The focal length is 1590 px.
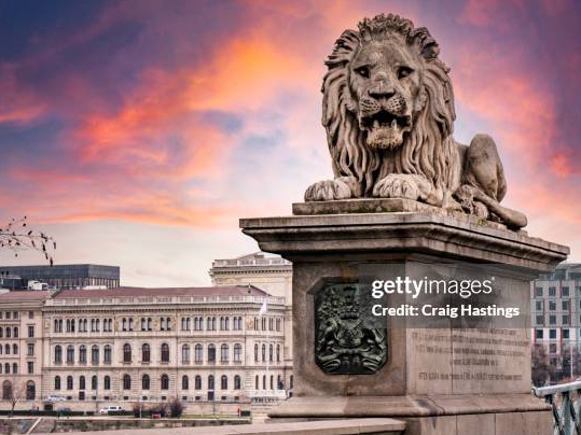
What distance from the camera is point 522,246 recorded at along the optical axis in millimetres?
14052

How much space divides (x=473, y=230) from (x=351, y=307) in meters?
1.26

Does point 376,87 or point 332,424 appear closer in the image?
point 332,424

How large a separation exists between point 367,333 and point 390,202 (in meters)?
1.03

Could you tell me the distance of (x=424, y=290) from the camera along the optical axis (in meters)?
12.5

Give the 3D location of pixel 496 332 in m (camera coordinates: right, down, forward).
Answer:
(1.81, 1.01, 14.05)

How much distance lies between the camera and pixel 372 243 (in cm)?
1213

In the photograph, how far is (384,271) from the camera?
12.2 meters

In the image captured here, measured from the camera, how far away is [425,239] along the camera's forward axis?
12.1 meters

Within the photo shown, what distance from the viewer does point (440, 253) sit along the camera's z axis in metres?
12.5

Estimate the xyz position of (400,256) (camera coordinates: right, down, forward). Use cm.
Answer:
(84, 30, 1218)

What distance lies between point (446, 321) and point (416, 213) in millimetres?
1353

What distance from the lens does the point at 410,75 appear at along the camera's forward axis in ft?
43.6

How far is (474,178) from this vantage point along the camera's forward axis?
14.6 metres

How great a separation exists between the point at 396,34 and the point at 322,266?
2242mm

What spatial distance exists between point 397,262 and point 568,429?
8466mm

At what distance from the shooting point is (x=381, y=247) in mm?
12098

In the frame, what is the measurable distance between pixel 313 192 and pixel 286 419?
1.85 metres

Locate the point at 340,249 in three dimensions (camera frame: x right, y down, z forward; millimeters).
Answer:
(381, 244, 12256)

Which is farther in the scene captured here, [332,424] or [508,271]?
[508,271]

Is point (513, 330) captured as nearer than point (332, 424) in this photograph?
No
